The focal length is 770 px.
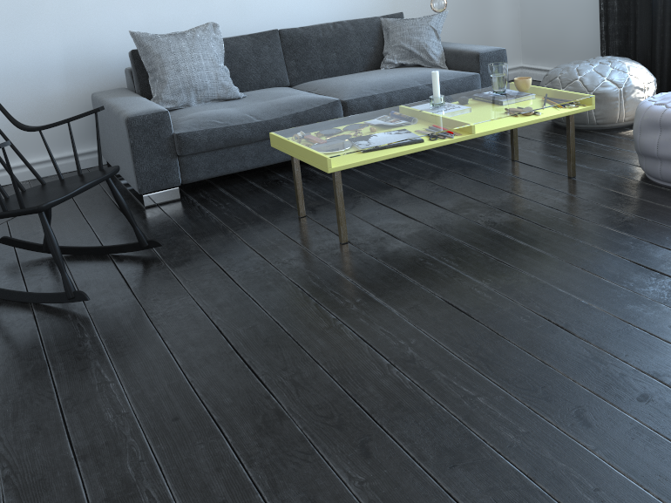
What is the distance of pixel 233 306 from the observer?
276cm

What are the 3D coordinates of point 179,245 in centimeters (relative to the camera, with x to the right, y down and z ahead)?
(-68, -3, 338)

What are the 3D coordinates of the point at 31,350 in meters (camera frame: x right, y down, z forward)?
(-1.00, 0.32, 2.61)

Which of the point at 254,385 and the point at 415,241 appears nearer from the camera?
the point at 254,385

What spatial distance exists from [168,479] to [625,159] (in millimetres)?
2848

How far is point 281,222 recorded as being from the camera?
351 centimetres

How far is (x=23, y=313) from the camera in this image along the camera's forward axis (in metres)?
2.90

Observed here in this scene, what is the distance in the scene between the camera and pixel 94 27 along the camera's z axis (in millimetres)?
4617

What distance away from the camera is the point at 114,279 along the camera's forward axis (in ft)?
10.2

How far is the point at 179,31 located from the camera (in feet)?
14.6

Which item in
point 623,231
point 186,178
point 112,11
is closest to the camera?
point 623,231

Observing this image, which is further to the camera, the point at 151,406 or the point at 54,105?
the point at 54,105

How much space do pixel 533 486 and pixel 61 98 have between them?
388cm

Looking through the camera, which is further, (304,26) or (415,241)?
(304,26)

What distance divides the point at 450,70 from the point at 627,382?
9.88 feet

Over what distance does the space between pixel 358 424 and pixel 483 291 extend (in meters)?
0.81

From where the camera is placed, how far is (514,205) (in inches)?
134

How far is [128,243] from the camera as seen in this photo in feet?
10.9

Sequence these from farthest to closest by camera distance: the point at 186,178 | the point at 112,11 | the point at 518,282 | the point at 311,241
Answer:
the point at 112,11, the point at 186,178, the point at 311,241, the point at 518,282

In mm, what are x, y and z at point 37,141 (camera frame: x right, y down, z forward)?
(-1820, -671, 4684)

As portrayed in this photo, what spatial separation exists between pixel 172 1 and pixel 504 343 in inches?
136

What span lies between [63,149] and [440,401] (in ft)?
11.4

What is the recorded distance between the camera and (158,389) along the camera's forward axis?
2303 mm
